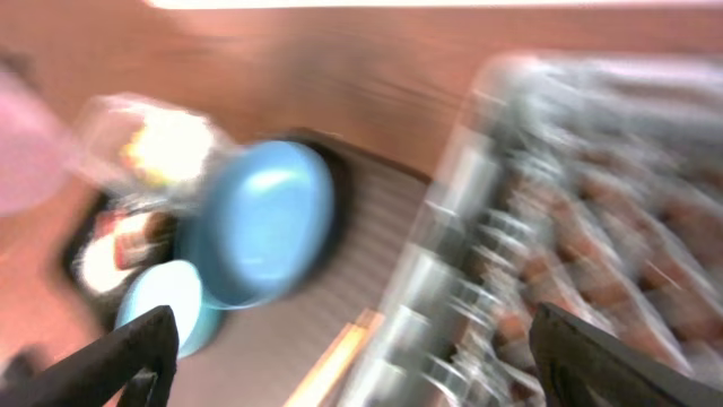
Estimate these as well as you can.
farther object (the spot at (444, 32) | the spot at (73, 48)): The spot at (73, 48)
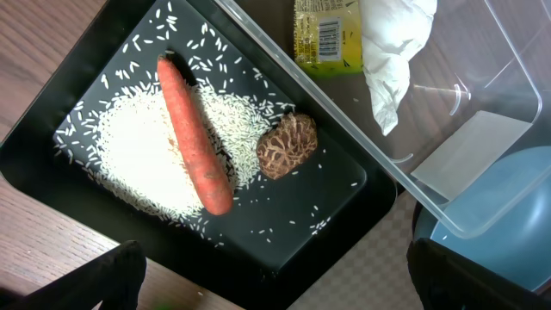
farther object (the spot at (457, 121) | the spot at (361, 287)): The spot at (361, 287)
